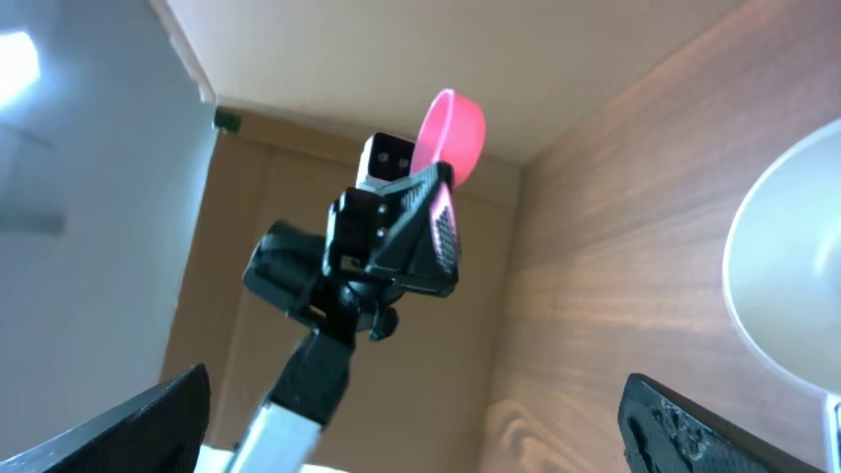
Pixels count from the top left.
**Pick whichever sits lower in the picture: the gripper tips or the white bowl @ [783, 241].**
In the picture, the gripper tips appear lower than the white bowl @ [783, 241].

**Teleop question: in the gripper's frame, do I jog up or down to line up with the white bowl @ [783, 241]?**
In the tool frame, pointing straight at the white bowl @ [783, 241] requires the gripper to move down.

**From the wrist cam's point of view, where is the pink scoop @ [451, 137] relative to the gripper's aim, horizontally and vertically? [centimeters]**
Shift 2.1 cm to the right and 1.4 cm up.

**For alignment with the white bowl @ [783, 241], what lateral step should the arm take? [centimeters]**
It's 27.0 cm to the right.

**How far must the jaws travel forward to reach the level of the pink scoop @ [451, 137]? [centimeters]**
20.7 cm ahead.

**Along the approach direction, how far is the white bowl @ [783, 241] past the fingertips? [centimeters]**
Roughly 21.2 cm.

